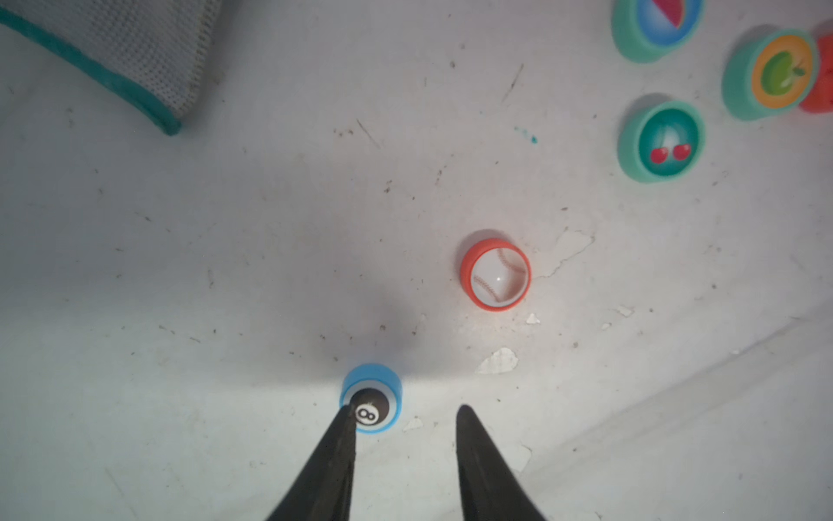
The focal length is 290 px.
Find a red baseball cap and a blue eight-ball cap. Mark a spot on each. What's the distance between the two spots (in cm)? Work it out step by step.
Red baseball cap: pixel (496, 275), depth ≈ 11.1 cm
Blue eight-ball cap: pixel (371, 400), depth ≈ 11.5 cm
Difference across the image ≈ 6.6 cm
Depth difference = 11.5 - 11.1 = 0.4 cm
Total distance = sqrt(difference across the image^2 + depth difference^2) = sqrt(6.6^2 + 0.4^2) = 6.6 cm
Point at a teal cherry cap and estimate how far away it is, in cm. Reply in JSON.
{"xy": [663, 142], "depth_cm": 10.4}
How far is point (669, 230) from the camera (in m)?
0.118
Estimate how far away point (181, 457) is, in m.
0.130
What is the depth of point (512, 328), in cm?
12.4
